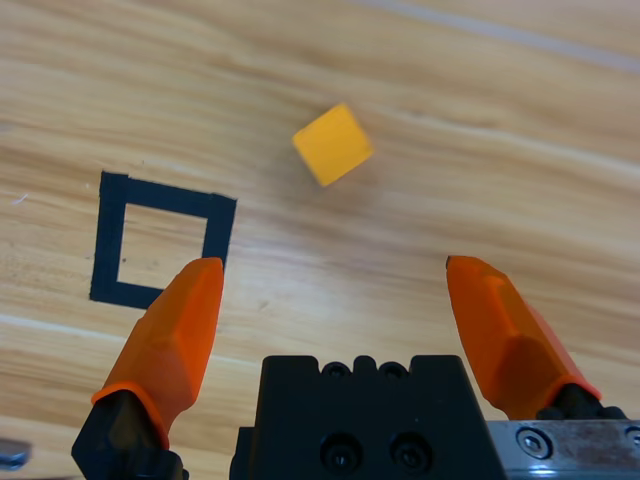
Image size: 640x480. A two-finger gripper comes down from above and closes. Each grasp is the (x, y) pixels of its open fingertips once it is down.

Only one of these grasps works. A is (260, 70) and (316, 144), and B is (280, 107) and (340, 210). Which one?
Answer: B

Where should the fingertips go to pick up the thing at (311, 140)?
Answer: [[294, 171], [368, 123]]

